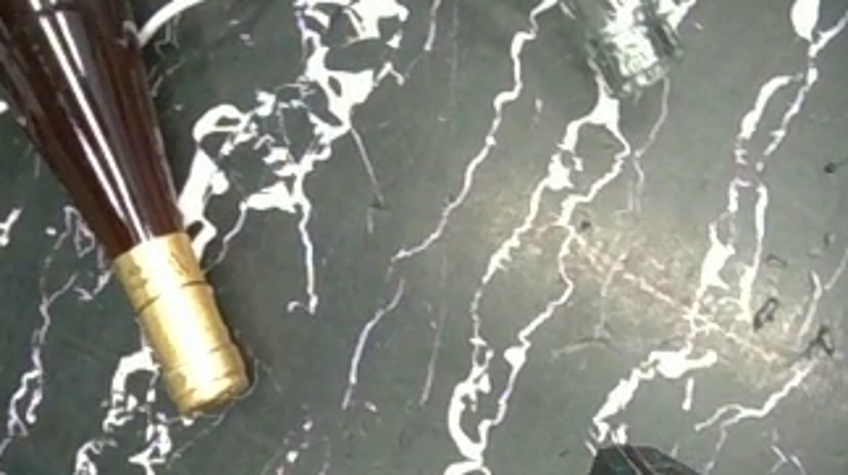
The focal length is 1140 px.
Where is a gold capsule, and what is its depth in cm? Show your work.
Pixel: (182, 326)
Opposite edges: (148, 243), (219, 407)
Span in the image = sqrt((219 - 148)^2 + (407 - 243)^2) = 179 px
Actual span ≈ 6.4 cm
Distance from the camera = focal length * actual span / span in the image = 1140 * 6.4 / 179 = 40.8 cm
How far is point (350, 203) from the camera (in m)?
0.442
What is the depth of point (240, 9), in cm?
45.7
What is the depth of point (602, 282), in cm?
42.1
